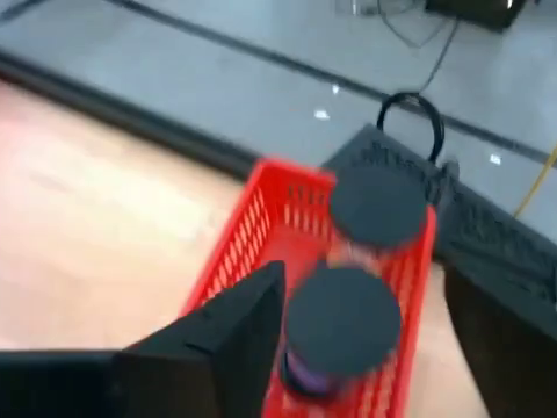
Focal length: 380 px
Question: What's the straight-line gap from fingertip to the red tray near (302, 243)? No need to be exact.
Answer: Measured from the fingertips, the red tray near (302, 243) is 16 centimeters away.

